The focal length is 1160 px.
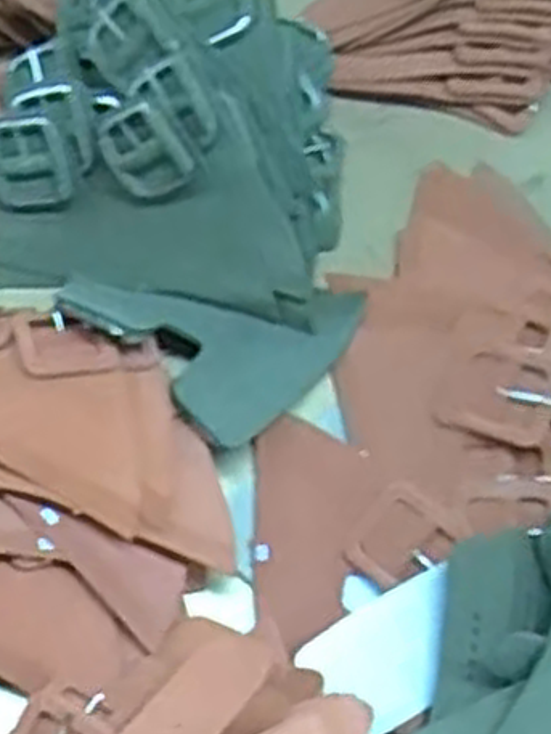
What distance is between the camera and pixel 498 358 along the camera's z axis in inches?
22.41

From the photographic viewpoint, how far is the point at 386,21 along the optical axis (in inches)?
26.54

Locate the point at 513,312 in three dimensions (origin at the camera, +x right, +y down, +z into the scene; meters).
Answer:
(0.116, -0.026, 0.594)

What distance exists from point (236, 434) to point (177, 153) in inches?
5.48

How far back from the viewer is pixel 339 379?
23.87 inches

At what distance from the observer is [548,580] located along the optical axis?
521 mm

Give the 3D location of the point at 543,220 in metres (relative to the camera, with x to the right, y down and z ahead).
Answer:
(0.147, -0.080, 0.675)

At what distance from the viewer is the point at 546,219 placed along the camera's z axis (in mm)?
676

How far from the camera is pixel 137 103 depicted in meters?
0.569

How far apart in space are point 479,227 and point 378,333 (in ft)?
0.284

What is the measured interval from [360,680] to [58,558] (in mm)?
146

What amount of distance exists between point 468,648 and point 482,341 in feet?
0.491

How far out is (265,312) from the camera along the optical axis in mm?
616

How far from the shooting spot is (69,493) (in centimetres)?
51.5

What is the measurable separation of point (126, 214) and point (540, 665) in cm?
30.0

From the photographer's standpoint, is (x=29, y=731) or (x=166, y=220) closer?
(x=29, y=731)

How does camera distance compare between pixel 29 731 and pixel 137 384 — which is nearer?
pixel 29 731

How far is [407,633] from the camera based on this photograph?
20.74 inches

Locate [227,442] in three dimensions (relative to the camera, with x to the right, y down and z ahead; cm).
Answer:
(-2.4, 3.7, 56.2)

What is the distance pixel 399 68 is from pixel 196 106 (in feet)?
0.544

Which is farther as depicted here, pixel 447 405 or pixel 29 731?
pixel 447 405
